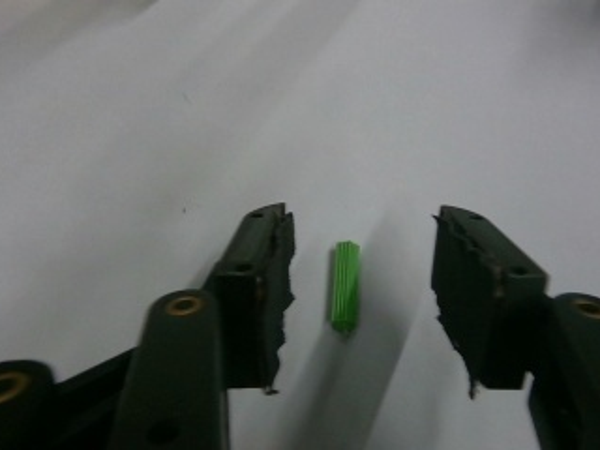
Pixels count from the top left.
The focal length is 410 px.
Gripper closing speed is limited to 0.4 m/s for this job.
Find the real distance, not the image one, between the small green peg at (345, 285) and pixel (184, 315). In inches, please. Format: JSON
=> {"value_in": 2.3}
In this picture, how far from the camera is the small green peg at (345, 285)? In inches, please. Format: JSON
=> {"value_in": 4.5}
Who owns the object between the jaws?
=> Can't tell from the photo.
What's the distance to pixel (445, 124) from the camera position? In inches, please. Format: JSON
=> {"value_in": 6.0}
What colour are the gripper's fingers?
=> The gripper's fingers are black.
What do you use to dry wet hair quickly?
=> A hairdryer
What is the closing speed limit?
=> 0.4 m/s
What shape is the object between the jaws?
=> It is a short, thin rod with ridges along its length.
